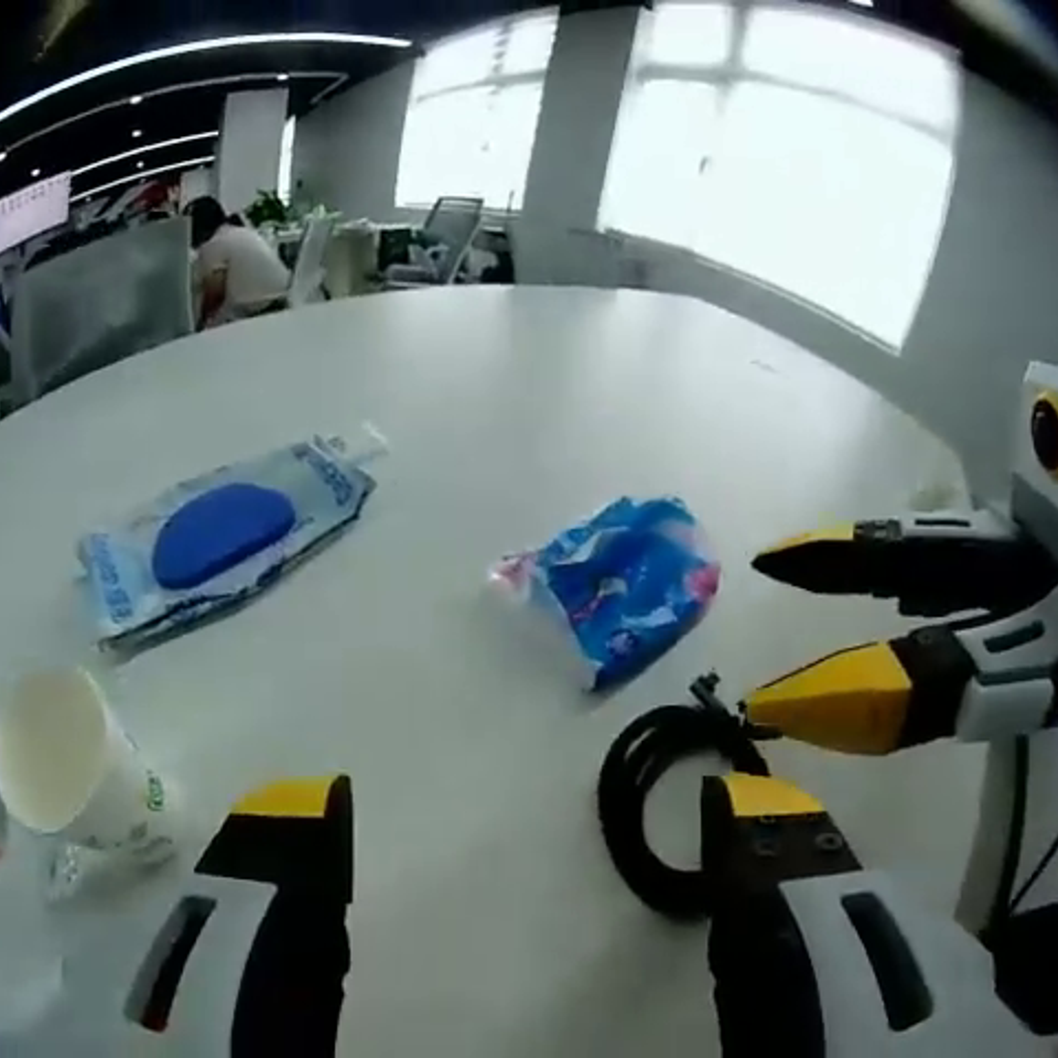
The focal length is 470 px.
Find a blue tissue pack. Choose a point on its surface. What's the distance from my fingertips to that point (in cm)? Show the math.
Where the fingertips would meet: at (544, 738), depth ≈ 12.4 cm
Blue tissue pack: at (620, 585), depth ≈ 27.3 cm
Forward = object depth - fingertip depth = 27.3 - 12.4 = 14.9 cm
Right of the fingertips ≈ 4.2 cm
Down from the fingertips ≈ -3.4 cm
Straight-line distance = √(forward² + right² + down²) = √(14.9² + 4.2² + (-3.4)²) = 15.8 cm
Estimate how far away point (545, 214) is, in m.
2.21
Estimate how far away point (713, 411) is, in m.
0.52
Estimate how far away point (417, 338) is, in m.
0.57
